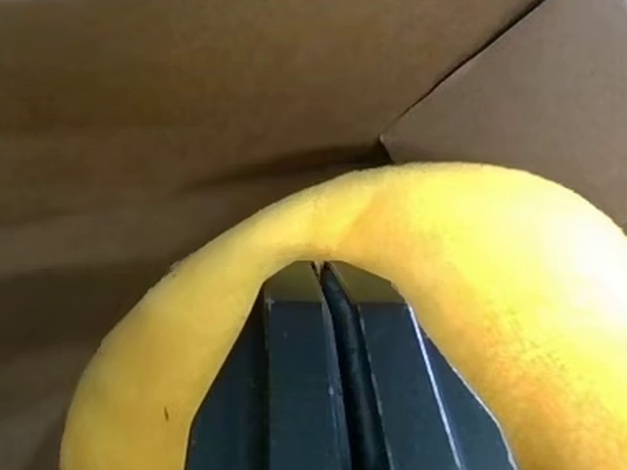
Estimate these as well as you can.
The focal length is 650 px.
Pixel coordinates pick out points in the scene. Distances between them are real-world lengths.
[request] If I drew a straight line from the spot at [400, 172] to the spot at [608, 357], how long would it be? Use a full sentence.
[reply] distance from the spot at [400, 172] to the spot at [608, 357] is roughly 1.9 in
[request] What depth would a depth sensor at the camera report for the spot at [487, 98]? Tell me briefly.
[reply] The depth of the spot at [487, 98] is 7.1 in.
[request] Find the depth of the spot at [400, 172]. Use a full sentence.
[reply] From the lens, the spot at [400, 172] is about 4.7 in away.
[request] What distance separates the spot at [386, 211] from the camera? Use a full sentence.
[reply] Measured from the camera, the spot at [386, 211] is 4.3 in away.
